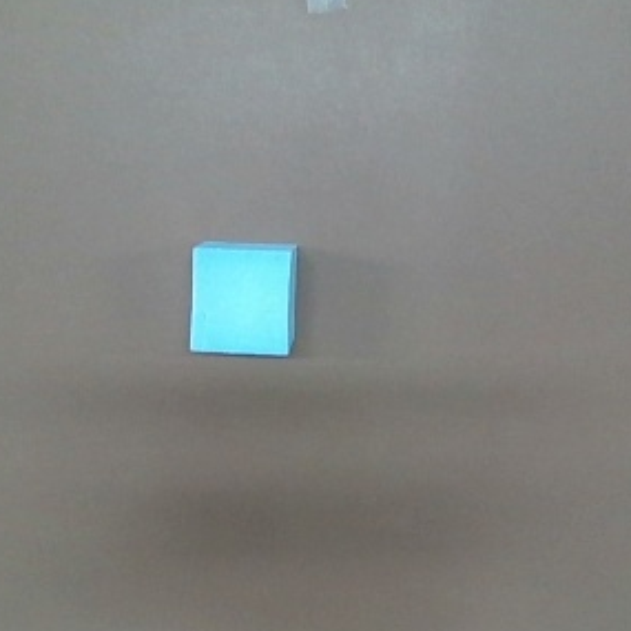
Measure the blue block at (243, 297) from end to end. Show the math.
Physical size ~ 6.4 cm
Edge pixels: (241, 352), (245, 244)
Size in pixels = sqrt((245 - 241)**2 + (352 - 244)**2) = 108 px
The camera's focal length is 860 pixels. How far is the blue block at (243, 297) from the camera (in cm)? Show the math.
Distance from the camera = focal length * physical size / size in pixels = 860 * 6.4 / 108 = 51.0 cm
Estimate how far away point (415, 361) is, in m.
0.574
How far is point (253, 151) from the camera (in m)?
0.544
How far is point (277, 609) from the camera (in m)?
0.615
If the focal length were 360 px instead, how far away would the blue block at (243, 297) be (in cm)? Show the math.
Distance from the camera = focal length * physical size / size in pixels = 360 * 6.4 / 108 = 21.3 cm
